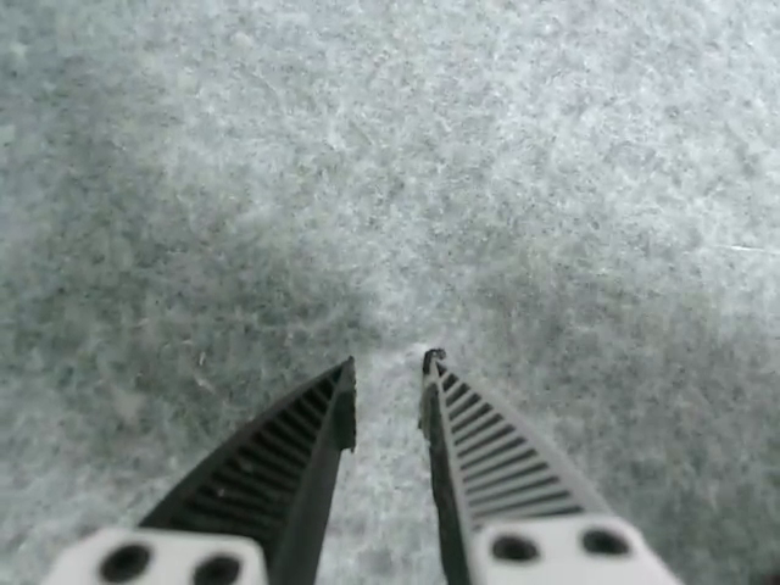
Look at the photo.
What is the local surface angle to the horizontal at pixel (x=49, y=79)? About 0°.
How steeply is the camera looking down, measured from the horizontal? About 69°.
